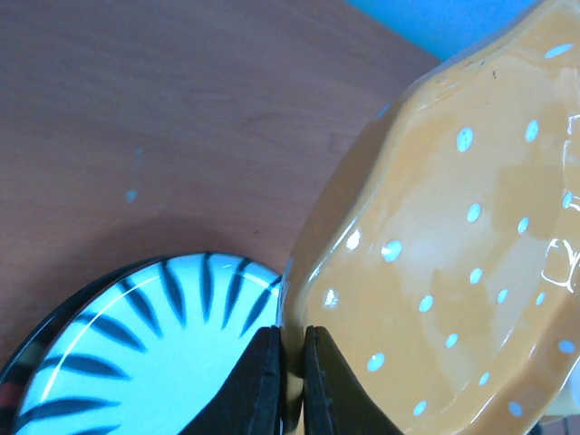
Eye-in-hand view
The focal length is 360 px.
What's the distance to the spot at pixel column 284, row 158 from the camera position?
0.343 m.
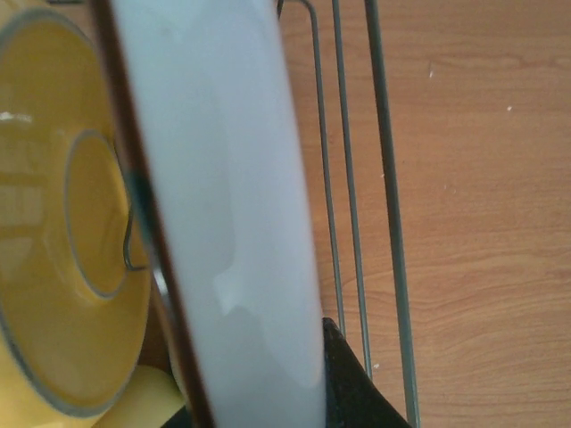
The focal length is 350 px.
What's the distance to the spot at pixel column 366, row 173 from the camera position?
0.285 m.
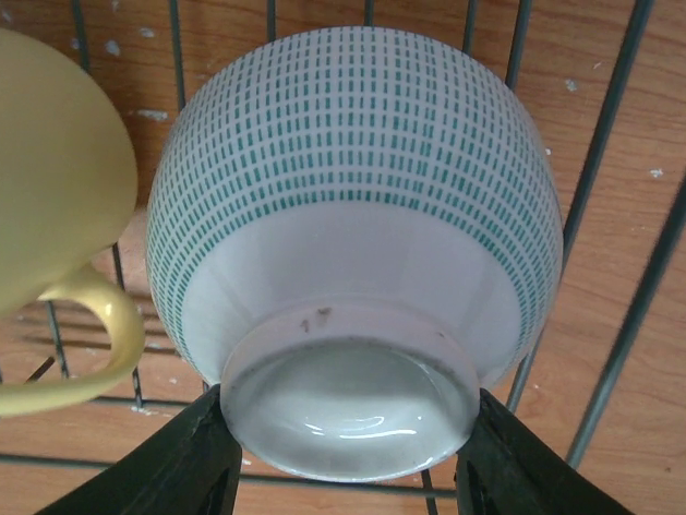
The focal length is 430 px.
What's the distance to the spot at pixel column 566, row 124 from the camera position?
0.151 m.
